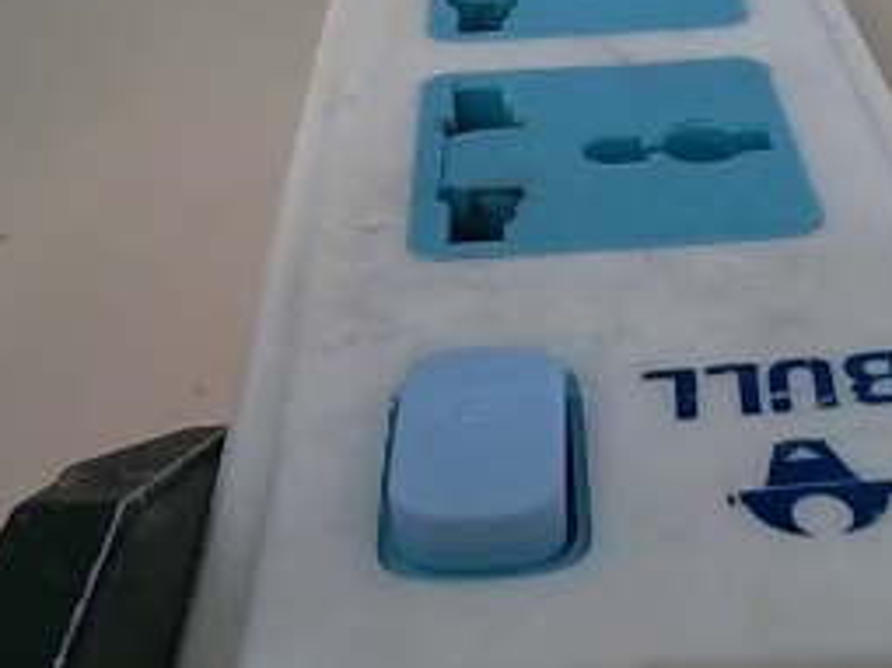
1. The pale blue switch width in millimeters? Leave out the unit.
11
